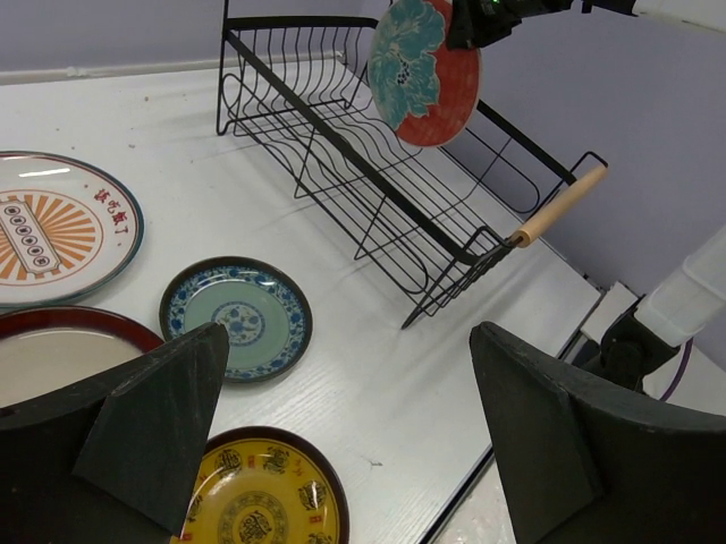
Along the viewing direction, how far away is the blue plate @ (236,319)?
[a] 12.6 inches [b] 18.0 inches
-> [b] 18.0 inches
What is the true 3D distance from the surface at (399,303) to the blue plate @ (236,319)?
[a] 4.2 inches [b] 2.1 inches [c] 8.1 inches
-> [c] 8.1 inches
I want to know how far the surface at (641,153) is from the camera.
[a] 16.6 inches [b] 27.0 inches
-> [b] 27.0 inches
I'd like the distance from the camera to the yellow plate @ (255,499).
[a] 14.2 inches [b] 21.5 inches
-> [a] 14.2 inches
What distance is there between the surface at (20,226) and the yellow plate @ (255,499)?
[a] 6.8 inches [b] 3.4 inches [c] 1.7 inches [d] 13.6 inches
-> [d] 13.6 inches
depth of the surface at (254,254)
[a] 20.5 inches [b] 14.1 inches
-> [a] 20.5 inches
